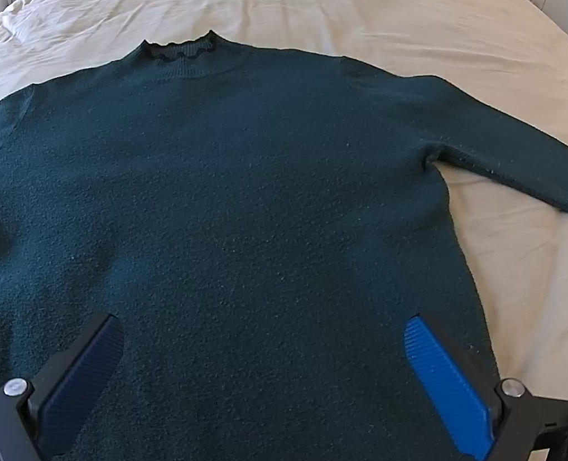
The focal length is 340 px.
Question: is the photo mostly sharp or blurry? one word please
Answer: sharp

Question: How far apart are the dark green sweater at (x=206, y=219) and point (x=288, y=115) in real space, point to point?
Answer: 136 mm.

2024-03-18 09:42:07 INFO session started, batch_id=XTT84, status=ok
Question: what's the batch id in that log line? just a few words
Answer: XTT84

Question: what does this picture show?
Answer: a dark teal long-sleeved sweater is laid out flat on a pale cream sheet, with two gripper fingers reaching in from the bottom corners.

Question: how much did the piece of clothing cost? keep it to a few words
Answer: can't tell from the photo

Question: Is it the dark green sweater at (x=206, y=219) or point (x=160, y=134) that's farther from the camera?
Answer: Point (x=160, y=134).

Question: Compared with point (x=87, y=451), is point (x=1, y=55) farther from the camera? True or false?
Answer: True.

